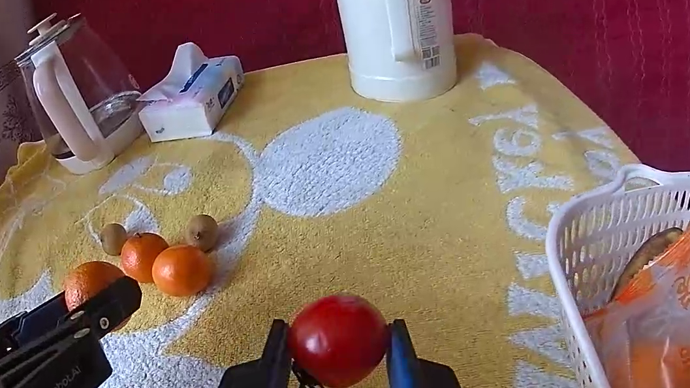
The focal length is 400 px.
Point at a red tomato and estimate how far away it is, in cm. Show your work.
Position in the image: (337, 339)
Endpoints: (307, 371), (370, 304)
Size in the image = sqrt((370 - 307)^2 + (371 - 304)^2) = 92 px
Real size ≈ 2.7 cm
Depth = focal length * real size / size in the image = 400 * 2.7 / 92 = 11.7 cm
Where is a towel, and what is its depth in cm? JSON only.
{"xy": [421, 209], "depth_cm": 28.5}
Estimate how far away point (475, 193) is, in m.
0.286
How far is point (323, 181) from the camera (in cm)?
32.8
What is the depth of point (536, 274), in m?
0.226
